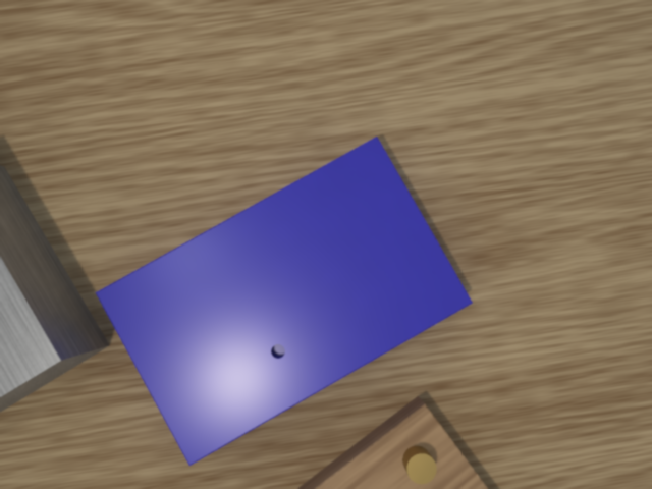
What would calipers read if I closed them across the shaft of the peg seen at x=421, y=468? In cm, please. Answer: 1.2
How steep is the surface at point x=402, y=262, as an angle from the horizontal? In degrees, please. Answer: 0
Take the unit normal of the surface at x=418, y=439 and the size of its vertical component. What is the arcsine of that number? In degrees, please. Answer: 90
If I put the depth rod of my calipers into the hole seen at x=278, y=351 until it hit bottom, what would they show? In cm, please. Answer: 0.6
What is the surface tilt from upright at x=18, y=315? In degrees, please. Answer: 90
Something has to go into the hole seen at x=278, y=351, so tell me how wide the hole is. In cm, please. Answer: 0.6
